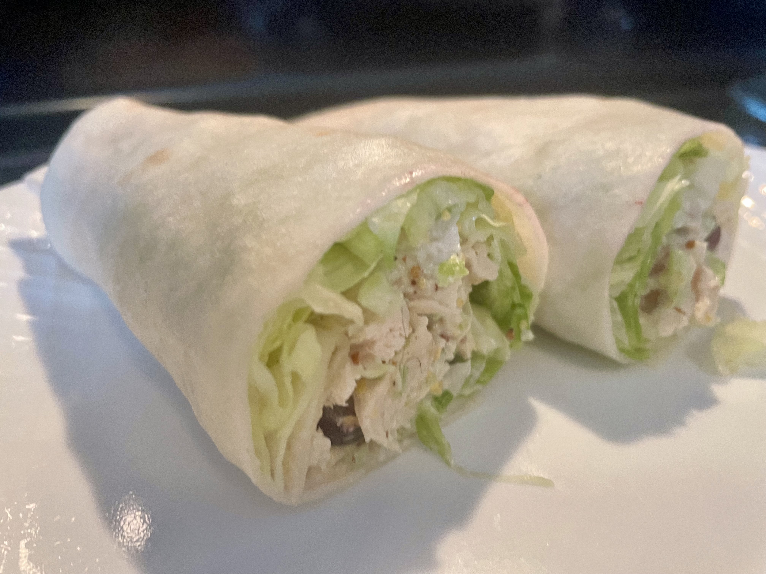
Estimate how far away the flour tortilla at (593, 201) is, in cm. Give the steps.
Edges: (299, 121), (736, 232)
Physical size ≈ 11.8 cm
Size in pixels = √((736 − 299)² + (232 − 121)²) = 451 px
Focal length ≈ 570 px
Depth = focal length × physical size ÷ size in pixels = 570 × 11.8 ÷ 451 = 14.9 cm
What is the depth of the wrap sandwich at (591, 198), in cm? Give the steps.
Edges: (300, 120), (732, 245)
Physical size ≈ 11.7 cm
Size in pixels = √((732 − 300)² + (245 − 120)²) = 450 px
Depth = focal length × physical size ÷ size in pixels = 570 × 11.7 ÷ 450 = 14.8 cm
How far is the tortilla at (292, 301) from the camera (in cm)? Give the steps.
Edges: (51, 240), (547, 240)
Physical size ≈ 12.5 cm
Size in pixels = 547 − 51 = 496 px
Depth = focal length × physical size ÷ size in pixels = 570 × 12.5 ÷ 496 = 14.4 cm
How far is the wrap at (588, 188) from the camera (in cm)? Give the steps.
Edges: (298, 121), (735, 236)
Physical size ≈ 11.8 cm
Size in pixels = √((735 − 298)² + (236 − 121)²) = 452 px
Depth = focal length × physical size ÷ size in pixels = 570 × 11.8 ÷ 452 = 14.9 cm
